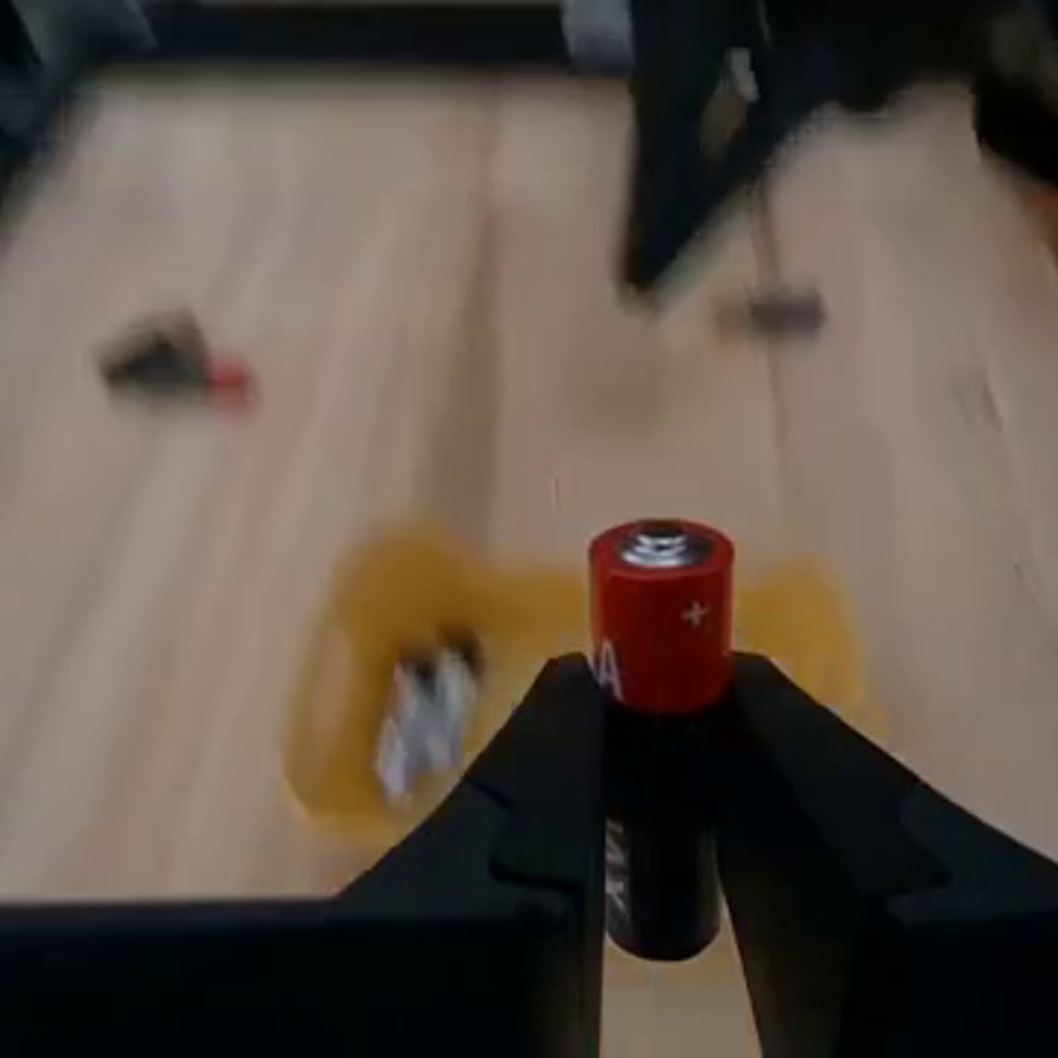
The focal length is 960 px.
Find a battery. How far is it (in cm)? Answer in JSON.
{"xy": [665, 624], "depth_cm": 9.0}
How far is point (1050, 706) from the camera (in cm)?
31.8
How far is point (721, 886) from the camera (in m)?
0.10
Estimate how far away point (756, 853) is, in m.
0.08
